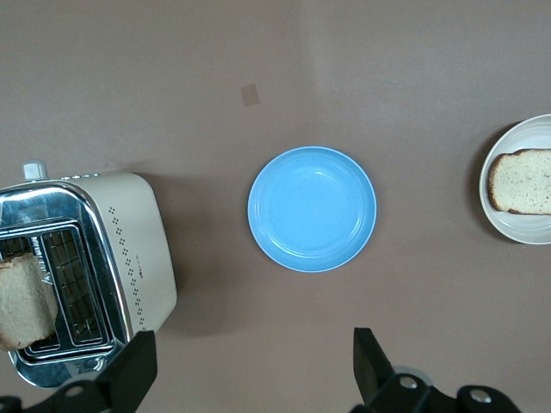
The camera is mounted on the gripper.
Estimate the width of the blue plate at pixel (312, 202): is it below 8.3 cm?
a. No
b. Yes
a
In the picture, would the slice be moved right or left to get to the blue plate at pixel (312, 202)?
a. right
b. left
b
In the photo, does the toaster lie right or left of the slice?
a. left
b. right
a
